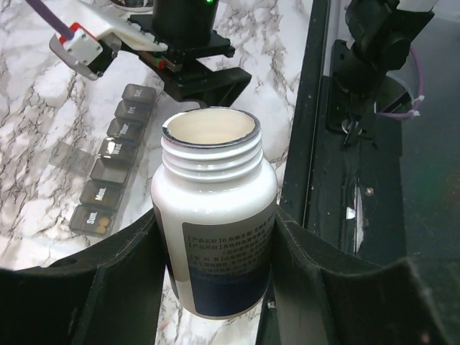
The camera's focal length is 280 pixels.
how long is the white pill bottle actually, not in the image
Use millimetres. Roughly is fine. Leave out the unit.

89

